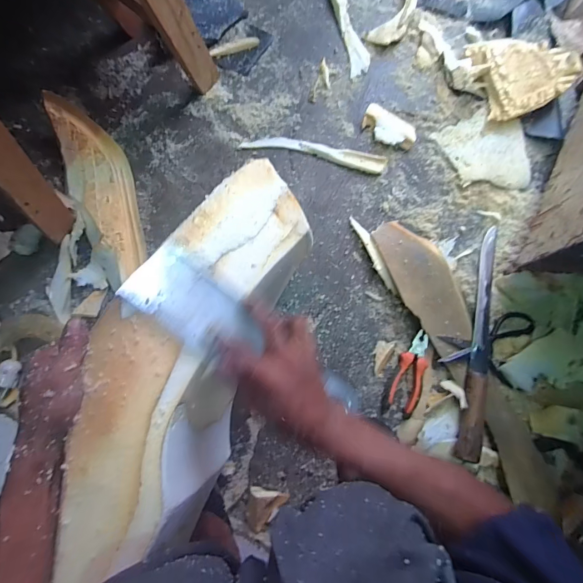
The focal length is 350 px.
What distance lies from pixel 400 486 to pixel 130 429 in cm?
27.2

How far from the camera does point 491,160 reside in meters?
0.682

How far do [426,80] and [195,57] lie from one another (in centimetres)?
47.2

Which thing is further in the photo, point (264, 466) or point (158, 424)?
point (264, 466)

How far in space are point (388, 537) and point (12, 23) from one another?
1053 millimetres

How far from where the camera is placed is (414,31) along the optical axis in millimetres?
730

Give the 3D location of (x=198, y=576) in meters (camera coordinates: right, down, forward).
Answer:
(-0.072, 0.220, 0.289)

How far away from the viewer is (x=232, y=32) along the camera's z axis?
0.724m

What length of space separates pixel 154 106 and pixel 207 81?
12.0cm

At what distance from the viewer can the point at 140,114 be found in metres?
0.696

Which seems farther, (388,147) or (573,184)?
(388,147)

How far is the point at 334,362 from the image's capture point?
641 millimetres

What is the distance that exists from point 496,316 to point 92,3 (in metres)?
1.028

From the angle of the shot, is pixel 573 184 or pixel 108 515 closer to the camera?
pixel 108 515

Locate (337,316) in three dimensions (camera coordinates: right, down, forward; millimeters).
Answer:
(84, 44, 653)

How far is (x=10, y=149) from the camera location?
1.474 feet

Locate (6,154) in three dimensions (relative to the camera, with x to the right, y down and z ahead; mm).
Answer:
(-368, -178, 449)

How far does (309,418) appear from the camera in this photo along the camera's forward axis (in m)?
0.363

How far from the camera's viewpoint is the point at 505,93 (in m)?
0.676

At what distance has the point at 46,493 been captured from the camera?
1.131 ft

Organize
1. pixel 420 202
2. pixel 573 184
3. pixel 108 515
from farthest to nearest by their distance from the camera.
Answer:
1. pixel 420 202
2. pixel 573 184
3. pixel 108 515

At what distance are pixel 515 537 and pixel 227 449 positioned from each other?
0.382 metres

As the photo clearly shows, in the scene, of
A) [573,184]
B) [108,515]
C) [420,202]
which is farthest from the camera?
[420,202]
